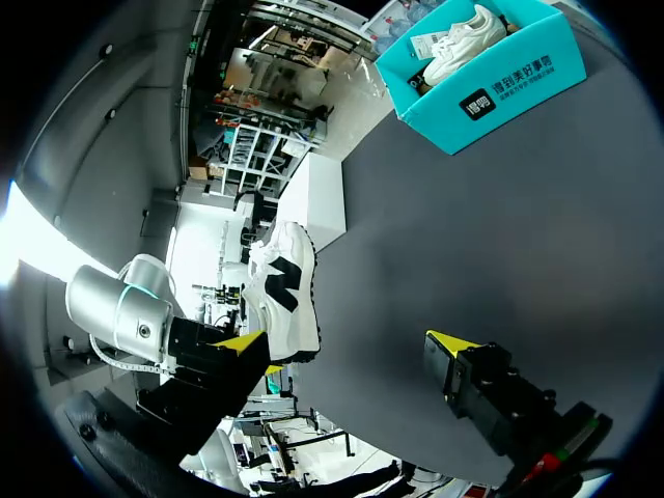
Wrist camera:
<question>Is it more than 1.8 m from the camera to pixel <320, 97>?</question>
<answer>yes</answer>
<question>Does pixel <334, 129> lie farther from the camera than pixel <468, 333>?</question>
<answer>yes</answer>
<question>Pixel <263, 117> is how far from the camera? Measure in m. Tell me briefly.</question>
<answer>It's 2.7 m away.</answer>
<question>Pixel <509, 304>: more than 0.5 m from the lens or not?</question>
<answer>no</answer>
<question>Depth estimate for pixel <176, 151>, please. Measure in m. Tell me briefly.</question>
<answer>3.1 m, roughly.</answer>
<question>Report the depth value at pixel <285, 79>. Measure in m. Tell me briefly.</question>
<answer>I'd estimate 3.8 m.</answer>
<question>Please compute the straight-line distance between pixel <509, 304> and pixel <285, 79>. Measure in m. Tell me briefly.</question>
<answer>~5.9 m</answer>
